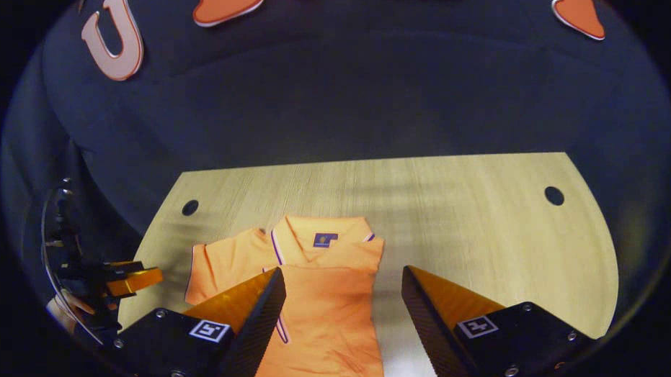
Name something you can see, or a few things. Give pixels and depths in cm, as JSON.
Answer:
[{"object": "wooden table", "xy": [487, 222], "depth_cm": 34.7}]

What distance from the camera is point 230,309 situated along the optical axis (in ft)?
0.304

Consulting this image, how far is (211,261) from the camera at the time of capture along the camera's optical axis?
0.373m

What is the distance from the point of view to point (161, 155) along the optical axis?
1.708 feet

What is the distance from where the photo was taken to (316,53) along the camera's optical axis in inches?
11.02

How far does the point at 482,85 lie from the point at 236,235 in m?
0.532

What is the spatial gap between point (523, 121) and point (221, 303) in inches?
21.12

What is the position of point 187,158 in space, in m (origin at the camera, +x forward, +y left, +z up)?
(0.535, 0.407, 0.088)

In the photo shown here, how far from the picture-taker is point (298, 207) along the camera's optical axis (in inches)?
17.89

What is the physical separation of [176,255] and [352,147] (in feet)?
1.547

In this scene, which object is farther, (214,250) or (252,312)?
(214,250)

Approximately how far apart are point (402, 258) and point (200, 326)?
1.065 ft

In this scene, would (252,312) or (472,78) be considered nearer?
(252,312)

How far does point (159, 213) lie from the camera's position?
0.488 m

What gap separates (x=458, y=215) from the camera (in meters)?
0.374

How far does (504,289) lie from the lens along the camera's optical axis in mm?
255

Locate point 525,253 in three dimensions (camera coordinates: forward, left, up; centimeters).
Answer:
(28.3, -32.4, -13.3)

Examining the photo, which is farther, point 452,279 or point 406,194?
point 406,194
